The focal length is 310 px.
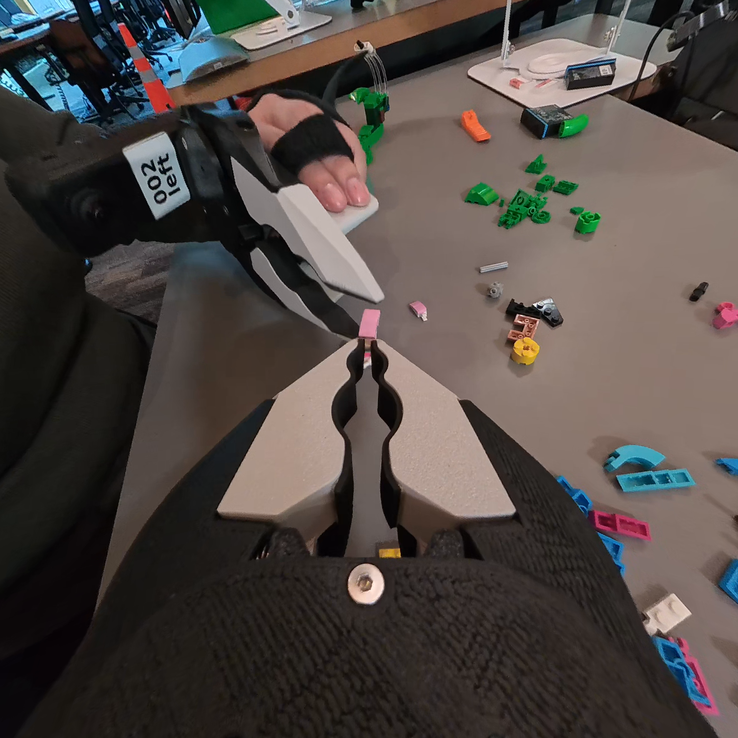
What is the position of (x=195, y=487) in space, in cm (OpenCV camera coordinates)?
(-3.9, 2.7, 7.0)

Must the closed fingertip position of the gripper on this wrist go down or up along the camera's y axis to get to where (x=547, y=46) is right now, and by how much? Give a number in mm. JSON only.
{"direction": "up", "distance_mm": 503}

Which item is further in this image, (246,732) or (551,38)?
(551,38)

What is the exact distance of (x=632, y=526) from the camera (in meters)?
0.154

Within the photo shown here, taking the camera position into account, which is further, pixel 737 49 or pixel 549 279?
pixel 737 49

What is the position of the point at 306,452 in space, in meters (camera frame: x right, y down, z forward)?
(-0.016, 0.021, 0.078)

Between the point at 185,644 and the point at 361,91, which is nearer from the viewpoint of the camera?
the point at 185,644

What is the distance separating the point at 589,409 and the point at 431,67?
2.231 ft

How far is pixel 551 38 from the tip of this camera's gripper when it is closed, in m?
0.726

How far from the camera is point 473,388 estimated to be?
8.36 inches

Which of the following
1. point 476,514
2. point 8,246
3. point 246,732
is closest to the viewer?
point 246,732

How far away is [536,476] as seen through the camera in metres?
0.072

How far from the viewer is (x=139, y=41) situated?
4.136m

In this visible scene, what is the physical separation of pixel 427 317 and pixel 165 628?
0.775 feet

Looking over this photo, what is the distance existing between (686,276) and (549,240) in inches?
3.89

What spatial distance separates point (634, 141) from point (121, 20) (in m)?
6.012

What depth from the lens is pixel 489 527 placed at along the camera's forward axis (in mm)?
62

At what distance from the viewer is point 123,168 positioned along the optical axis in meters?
0.163

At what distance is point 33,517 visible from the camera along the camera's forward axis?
8.28 inches

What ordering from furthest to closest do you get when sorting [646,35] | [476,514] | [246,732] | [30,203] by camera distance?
[646,35], [30,203], [476,514], [246,732]

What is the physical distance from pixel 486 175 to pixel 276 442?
1.268 feet

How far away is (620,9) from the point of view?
242.1 cm

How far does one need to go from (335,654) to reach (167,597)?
3.1 cm

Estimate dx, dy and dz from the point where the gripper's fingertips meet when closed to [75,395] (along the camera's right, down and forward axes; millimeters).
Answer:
(-227, 34, 86)

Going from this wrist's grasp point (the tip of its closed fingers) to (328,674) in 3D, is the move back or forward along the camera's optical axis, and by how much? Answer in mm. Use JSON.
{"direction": "back", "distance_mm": 112}

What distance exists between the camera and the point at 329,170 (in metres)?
0.163

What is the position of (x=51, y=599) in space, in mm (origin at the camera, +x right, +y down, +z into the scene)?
(-246, 178, 240)
